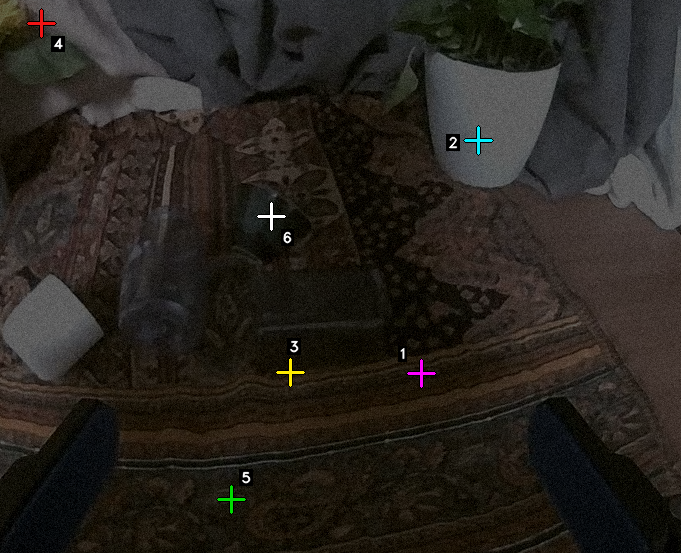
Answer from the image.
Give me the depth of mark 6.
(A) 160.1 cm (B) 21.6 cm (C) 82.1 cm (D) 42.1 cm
D

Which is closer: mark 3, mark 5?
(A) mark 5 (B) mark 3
A

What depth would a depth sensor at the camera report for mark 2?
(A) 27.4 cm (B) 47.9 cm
B

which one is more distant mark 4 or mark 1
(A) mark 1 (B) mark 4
B

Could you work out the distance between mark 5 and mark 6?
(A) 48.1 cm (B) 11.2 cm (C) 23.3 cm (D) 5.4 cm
C

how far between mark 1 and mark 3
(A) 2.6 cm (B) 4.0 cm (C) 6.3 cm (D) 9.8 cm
D

